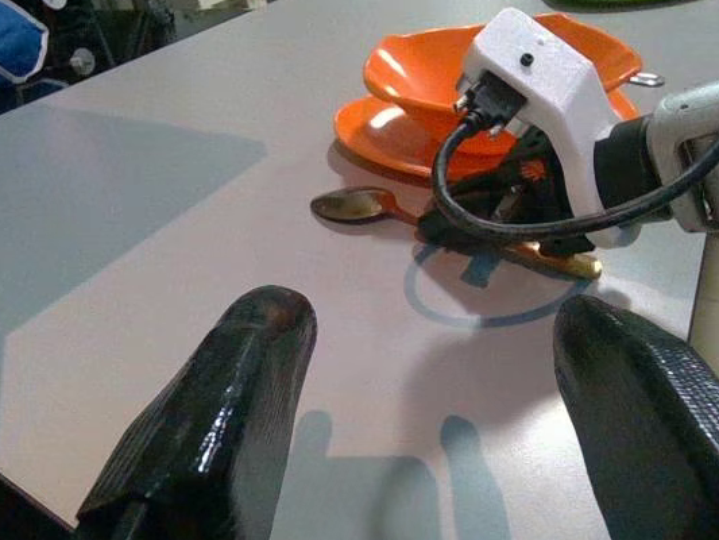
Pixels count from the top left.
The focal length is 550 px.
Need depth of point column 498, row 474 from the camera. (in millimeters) 195 mm from the camera.
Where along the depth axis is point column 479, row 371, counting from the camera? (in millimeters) Somewhere near 234 mm.
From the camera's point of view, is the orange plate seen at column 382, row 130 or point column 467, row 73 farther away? That would be the orange plate seen at column 382, row 130.
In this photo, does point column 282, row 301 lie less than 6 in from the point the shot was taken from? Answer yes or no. Yes
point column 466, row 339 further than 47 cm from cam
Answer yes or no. No
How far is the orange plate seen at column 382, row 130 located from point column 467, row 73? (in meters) Just about 0.188 m.
